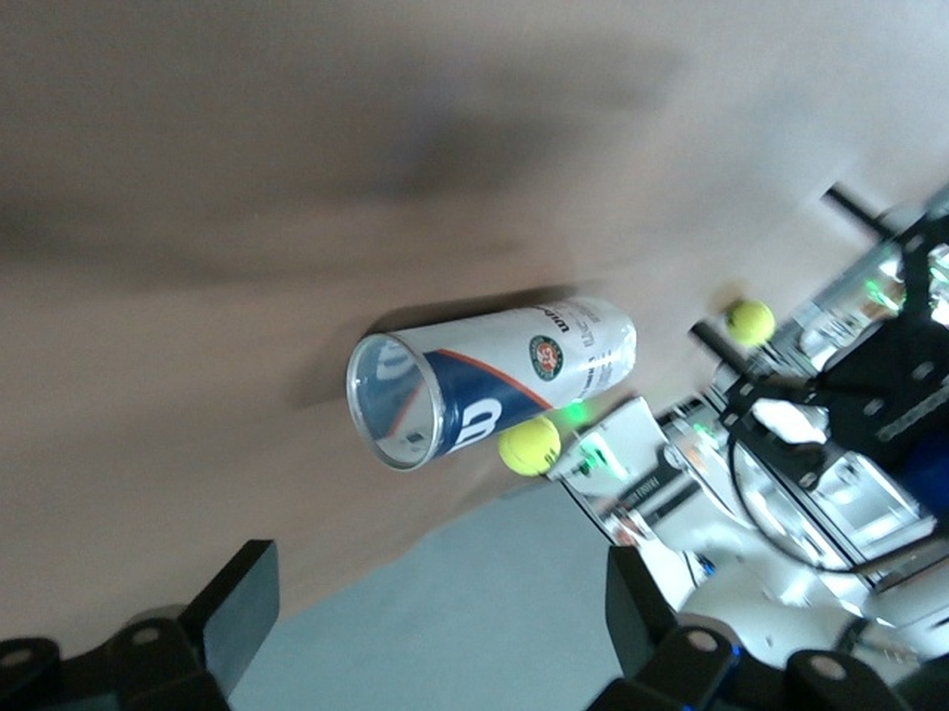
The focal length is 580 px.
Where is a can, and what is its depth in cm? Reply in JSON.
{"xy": [488, 378], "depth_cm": 31.2}
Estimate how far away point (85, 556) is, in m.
0.321
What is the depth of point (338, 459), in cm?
42.7
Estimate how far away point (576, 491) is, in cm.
104.1
